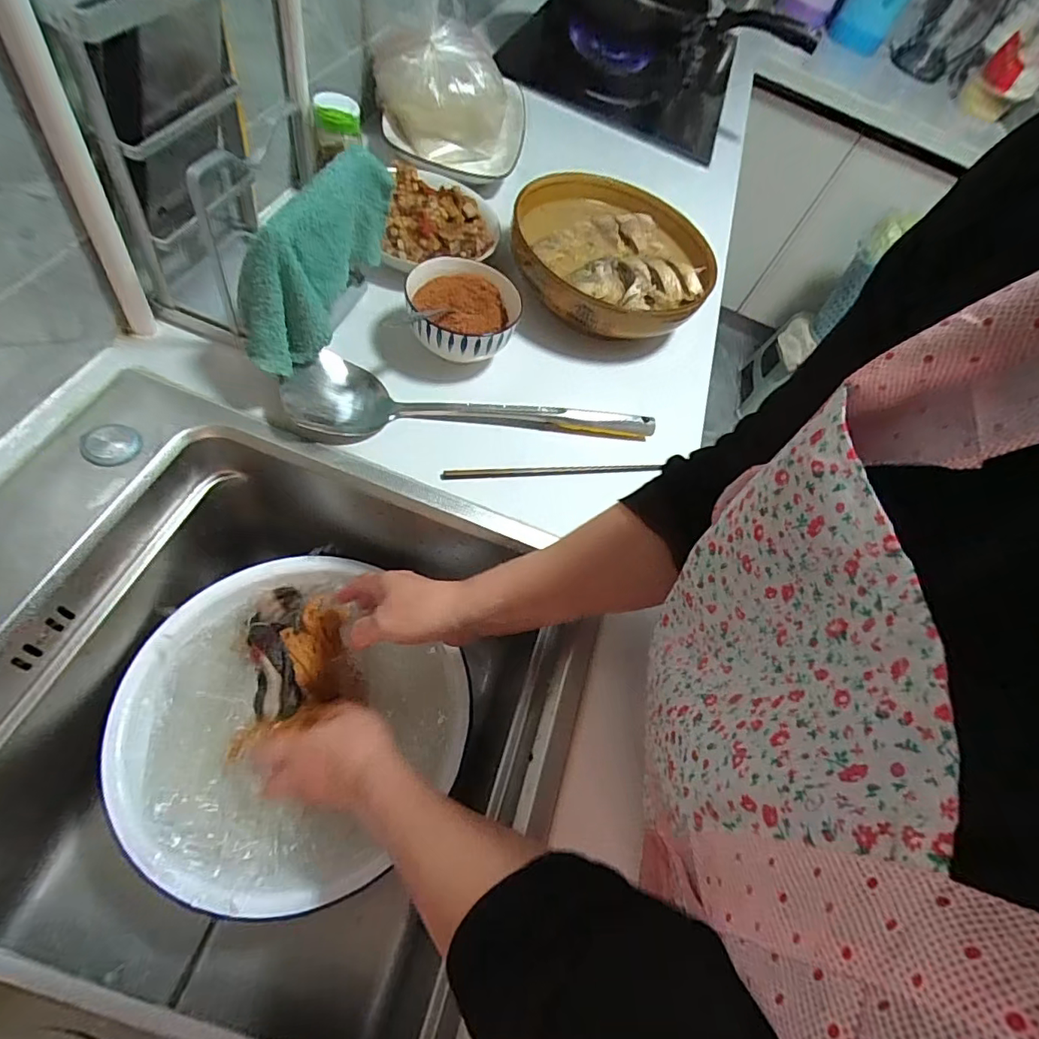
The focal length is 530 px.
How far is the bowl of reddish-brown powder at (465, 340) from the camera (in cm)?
54.1
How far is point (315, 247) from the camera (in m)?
0.45
